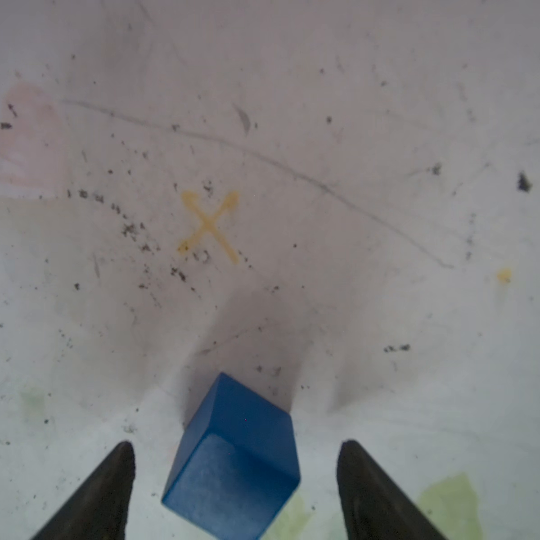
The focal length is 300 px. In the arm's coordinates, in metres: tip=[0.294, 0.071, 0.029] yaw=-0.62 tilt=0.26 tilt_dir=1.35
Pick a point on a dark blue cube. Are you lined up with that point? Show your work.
Dark blue cube: at (234, 473)
Where the gripper would land: (233, 459)
Error right in the picture ≈ 0.002 m
Error up in the picture ≈ 0.003 m
Picture right, in the arm's axes = (cos(yaw), sin(yaw)) = (cos(-0.62), sin(-0.62)) = (0.814, -0.581)
Picture up, in the arm's axes = (-sin(yaw), cos(yaw)) = (0.581, 0.814)
Move = error right × picture right + error up × picture up = 0.002 × (0.814, -0.581) + 0.003 × (0.581, 0.814) = (0.003, 0.001) m
Goal = tip + move = (0.294, 0.071) + (0.003, 0.001) = (0.297, 0.072) m
Distance to move = √(0.003² + 0.001²) = 0.003 m
Lined up (within 0.02 m)? 0.003 < 0.02, so yes
